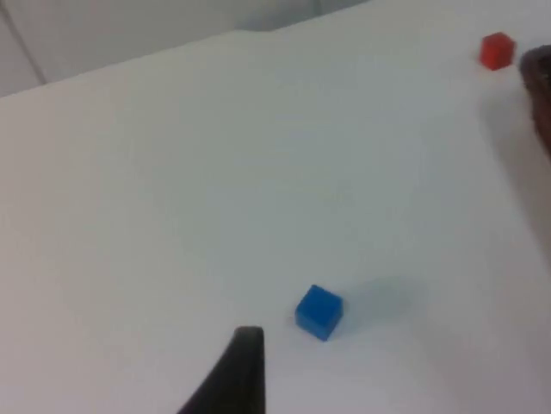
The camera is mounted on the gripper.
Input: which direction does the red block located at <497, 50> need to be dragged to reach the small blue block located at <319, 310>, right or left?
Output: left
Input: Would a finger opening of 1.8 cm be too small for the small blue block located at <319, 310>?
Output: yes
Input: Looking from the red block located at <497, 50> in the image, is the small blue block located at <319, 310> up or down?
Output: down
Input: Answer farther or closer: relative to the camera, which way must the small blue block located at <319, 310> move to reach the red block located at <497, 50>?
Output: farther
